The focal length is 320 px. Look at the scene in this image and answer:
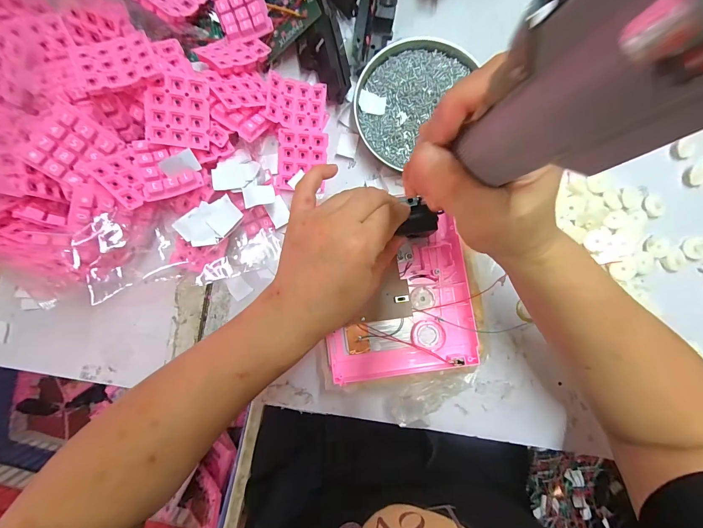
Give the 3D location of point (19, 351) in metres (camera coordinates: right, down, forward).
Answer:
(-0.347, 0.091, 0.331)

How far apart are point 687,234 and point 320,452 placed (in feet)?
1.507

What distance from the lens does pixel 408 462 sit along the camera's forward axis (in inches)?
15.19

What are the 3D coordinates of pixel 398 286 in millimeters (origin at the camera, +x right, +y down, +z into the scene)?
(43, 21, 294)

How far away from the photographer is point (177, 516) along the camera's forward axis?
82.4cm

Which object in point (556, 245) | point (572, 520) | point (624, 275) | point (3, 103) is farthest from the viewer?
point (572, 520)

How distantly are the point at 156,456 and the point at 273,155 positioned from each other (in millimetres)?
277

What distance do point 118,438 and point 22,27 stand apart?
1.122 feet

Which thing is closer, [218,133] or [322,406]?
[218,133]

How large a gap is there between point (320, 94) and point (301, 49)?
0.049 metres

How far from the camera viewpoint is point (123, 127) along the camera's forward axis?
11.27 inches

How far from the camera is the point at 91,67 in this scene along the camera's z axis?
0.249 meters

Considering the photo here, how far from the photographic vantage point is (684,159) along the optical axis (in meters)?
0.335

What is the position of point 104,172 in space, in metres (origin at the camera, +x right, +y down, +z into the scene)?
(-0.207, -0.077, 0.266)

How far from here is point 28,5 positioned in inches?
11.02

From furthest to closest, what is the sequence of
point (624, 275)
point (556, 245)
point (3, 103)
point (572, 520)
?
point (572, 520), point (624, 275), point (3, 103), point (556, 245)

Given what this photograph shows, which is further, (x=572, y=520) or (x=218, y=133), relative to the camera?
(x=572, y=520)

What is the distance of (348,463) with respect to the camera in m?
0.367

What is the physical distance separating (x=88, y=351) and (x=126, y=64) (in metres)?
0.271

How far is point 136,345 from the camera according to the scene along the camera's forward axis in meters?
0.323

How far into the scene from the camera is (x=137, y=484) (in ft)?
0.682

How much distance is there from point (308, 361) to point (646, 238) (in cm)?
37.7

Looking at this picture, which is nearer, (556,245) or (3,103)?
(556,245)
